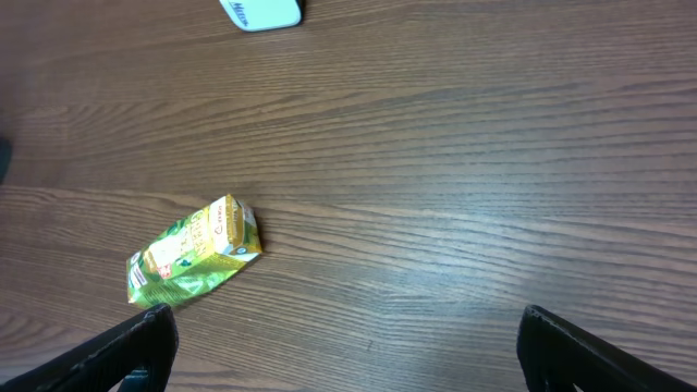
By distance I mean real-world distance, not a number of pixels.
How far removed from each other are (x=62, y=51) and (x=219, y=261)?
48.8 cm

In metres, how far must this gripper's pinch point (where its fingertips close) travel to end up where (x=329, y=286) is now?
0.231

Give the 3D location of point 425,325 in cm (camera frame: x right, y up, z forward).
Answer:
(6.6, -10.7, 28.8)

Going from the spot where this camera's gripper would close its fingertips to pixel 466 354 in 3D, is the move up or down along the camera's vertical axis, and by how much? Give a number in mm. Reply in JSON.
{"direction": "down", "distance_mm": 90}

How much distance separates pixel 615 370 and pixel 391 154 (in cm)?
28.4

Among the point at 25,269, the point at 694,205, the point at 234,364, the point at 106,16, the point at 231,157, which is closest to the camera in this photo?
the point at 694,205

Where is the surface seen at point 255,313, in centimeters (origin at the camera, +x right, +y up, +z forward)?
(-8.6, -11.3, 33.6)

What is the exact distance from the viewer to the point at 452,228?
30.2 centimetres

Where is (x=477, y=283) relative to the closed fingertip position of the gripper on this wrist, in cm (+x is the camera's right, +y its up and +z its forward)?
(10.7, -3.7, 19.0)

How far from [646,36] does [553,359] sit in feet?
1.137

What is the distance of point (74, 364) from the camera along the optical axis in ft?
0.205

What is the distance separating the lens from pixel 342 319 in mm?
309

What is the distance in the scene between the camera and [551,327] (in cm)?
8.0

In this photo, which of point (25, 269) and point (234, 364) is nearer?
point (234, 364)

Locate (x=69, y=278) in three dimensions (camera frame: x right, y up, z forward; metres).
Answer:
(-0.332, -0.101, 0.421)

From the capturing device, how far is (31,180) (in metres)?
0.490

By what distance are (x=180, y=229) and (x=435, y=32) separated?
1.045 ft

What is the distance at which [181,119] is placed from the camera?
0.433m

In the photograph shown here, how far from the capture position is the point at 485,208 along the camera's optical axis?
0.979 ft

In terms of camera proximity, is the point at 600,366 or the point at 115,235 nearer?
the point at 600,366

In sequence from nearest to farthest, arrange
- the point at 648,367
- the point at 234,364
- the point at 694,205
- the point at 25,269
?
the point at 648,367 → the point at 694,205 → the point at 234,364 → the point at 25,269

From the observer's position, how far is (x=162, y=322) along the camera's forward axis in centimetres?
8.8

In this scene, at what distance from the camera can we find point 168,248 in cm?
32.9

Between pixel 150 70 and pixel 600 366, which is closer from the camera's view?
pixel 600 366

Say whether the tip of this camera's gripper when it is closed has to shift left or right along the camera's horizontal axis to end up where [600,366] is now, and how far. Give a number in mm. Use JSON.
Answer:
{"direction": "right", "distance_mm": 48}

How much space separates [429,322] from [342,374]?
0.086m

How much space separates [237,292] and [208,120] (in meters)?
0.206
